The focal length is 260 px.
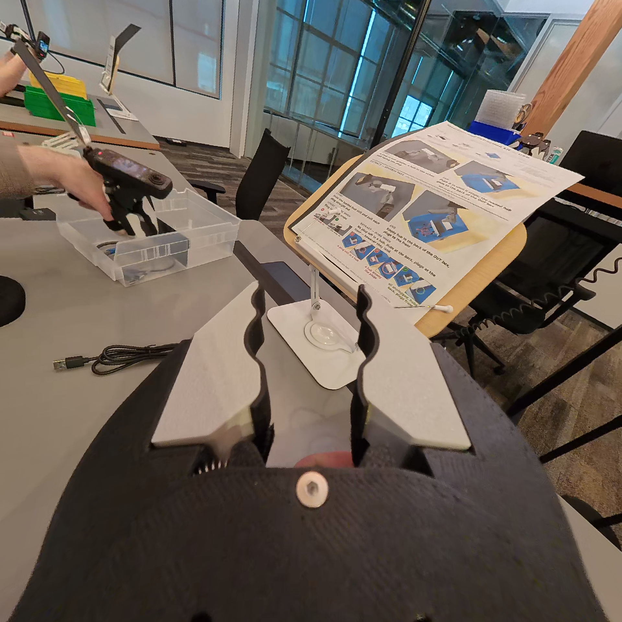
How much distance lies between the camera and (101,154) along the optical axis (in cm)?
43.0

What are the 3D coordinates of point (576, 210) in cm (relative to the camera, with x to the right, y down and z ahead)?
(111.5, -42.4, 109.7)

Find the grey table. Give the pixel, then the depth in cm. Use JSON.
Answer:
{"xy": [84, 420], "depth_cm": 31.6}

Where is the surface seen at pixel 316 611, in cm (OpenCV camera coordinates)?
(0.1, 4.3, 3.7)

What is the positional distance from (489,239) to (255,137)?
18.484 ft

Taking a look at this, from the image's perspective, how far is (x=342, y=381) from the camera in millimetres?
465

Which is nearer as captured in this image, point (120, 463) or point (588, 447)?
point (120, 463)

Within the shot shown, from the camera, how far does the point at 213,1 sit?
3.727m

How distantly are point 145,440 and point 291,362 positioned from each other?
1.363 ft

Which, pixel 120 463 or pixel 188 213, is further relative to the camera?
pixel 188 213

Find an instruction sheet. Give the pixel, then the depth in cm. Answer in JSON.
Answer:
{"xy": [437, 208], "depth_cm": 40.0}

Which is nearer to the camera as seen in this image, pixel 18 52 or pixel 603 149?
pixel 18 52

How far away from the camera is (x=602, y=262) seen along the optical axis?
2.962 meters

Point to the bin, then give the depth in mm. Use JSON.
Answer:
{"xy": [151, 248], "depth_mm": 493}

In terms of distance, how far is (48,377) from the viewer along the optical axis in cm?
34.4

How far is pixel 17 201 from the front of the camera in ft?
2.731

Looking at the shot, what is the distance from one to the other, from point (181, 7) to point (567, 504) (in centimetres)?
590.6

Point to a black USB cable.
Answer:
[117, 358]

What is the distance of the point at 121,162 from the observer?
1.445 ft

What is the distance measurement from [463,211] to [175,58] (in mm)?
5460

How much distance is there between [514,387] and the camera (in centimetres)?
187.2
